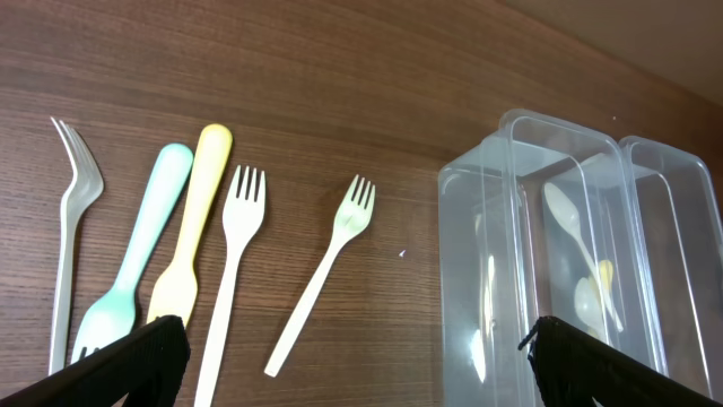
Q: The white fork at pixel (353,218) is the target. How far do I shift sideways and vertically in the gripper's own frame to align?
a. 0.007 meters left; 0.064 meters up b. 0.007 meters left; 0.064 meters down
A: b. 0.007 meters left; 0.064 meters down
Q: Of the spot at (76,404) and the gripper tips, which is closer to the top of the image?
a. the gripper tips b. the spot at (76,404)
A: a. the gripper tips
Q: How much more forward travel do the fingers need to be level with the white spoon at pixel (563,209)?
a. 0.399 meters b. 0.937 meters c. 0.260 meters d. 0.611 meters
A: c. 0.260 meters
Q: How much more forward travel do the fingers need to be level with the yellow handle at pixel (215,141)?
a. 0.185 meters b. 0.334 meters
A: a. 0.185 meters
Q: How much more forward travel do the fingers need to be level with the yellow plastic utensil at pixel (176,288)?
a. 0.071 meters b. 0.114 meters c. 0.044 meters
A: b. 0.114 meters
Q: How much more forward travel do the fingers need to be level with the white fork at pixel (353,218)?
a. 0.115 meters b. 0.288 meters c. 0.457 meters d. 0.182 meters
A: d. 0.182 meters
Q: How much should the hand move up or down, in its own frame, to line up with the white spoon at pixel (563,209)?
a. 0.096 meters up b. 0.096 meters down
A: b. 0.096 meters down
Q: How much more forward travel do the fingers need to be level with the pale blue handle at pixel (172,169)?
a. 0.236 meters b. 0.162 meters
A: b. 0.162 meters
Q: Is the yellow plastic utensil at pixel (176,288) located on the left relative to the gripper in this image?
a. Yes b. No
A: a. Yes
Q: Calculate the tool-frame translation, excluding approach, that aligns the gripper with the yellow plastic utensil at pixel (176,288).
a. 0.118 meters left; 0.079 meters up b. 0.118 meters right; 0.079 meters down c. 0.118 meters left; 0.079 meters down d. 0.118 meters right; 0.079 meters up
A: c. 0.118 meters left; 0.079 meters down
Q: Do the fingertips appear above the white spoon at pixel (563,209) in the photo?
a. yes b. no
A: b. no
